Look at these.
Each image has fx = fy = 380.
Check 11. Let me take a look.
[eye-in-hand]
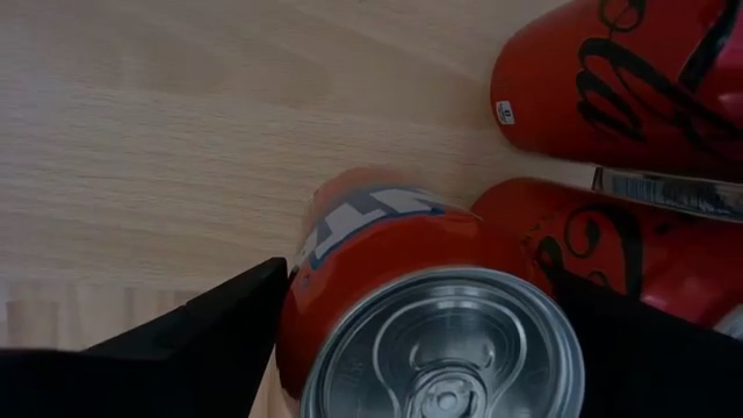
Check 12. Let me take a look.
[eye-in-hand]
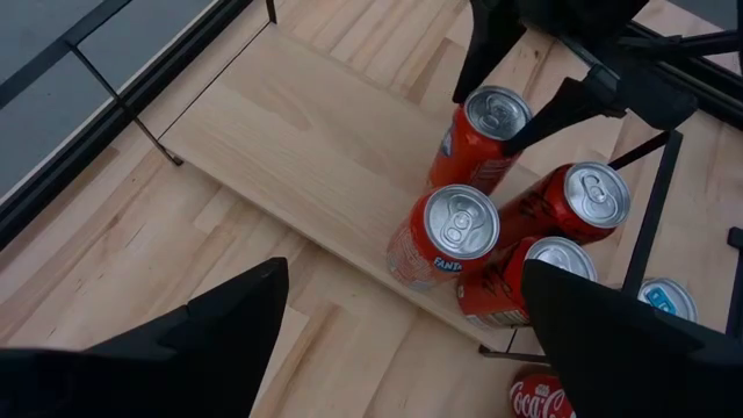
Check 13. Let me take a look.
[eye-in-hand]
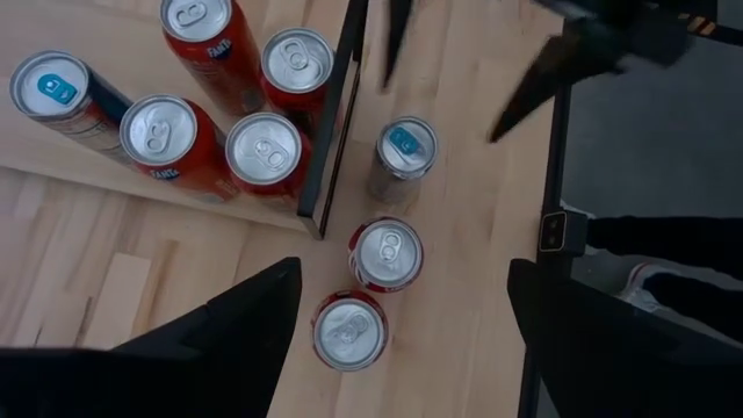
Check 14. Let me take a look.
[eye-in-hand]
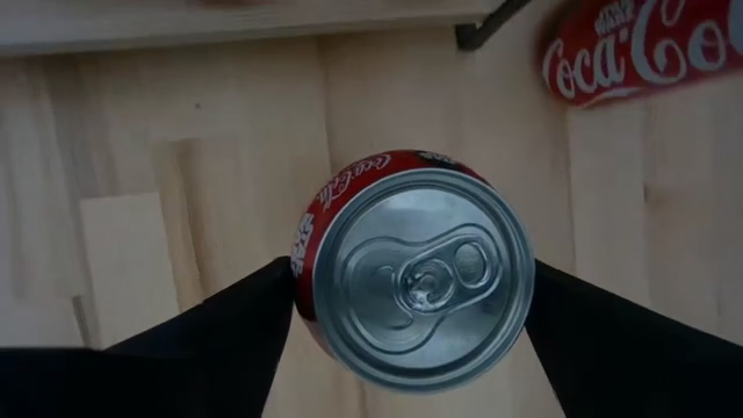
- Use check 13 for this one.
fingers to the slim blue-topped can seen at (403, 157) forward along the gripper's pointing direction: 0.217 m
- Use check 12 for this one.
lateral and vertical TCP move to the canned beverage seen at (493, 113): Right 0.083 m, up 0.028 m
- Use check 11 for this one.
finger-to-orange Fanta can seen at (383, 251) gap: 0.037 m
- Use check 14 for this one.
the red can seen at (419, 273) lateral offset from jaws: Right 0.001 m
